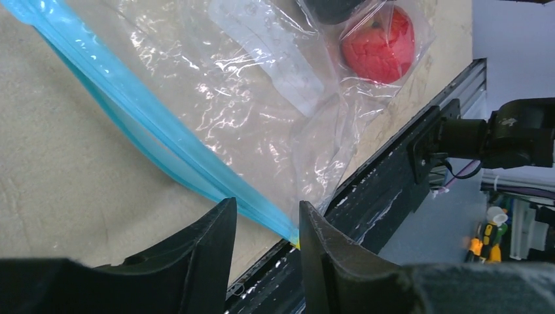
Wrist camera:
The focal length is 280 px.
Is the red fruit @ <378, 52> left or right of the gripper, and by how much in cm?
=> Best guess: 9.8cm to the right.
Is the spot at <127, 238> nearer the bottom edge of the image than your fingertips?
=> Yes.
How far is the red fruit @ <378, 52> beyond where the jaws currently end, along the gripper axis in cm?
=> That'd be 16.7cm.
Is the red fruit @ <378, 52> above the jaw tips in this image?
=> Yes.
